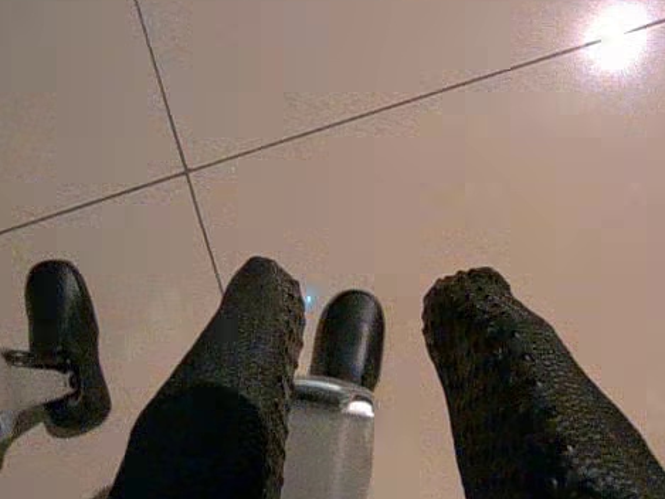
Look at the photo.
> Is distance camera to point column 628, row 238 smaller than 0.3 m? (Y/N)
N
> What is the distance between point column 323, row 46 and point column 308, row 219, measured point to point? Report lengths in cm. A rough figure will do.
20 cm
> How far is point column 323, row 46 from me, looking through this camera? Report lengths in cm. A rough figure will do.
64 cm
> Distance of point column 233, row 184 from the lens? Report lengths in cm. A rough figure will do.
64 cm
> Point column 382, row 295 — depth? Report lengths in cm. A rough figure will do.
64 cm
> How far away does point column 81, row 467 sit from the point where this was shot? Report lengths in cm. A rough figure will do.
63 cm
